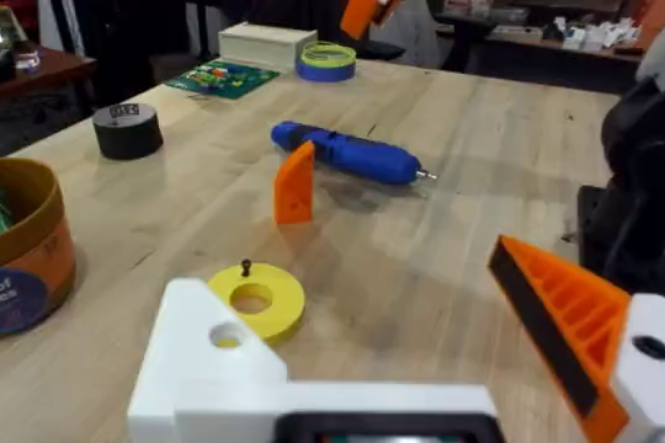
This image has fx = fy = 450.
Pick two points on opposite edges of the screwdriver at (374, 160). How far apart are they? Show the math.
Real size ≈ 22.4 cm
Opposite edges: (273, 132), (436, 177)
Apparent size = sqrt((436 - 273)^2 + (177 - 132)^2) = 169 px
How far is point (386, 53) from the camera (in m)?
1.324
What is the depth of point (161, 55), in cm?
240.2
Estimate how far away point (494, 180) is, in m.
0.563
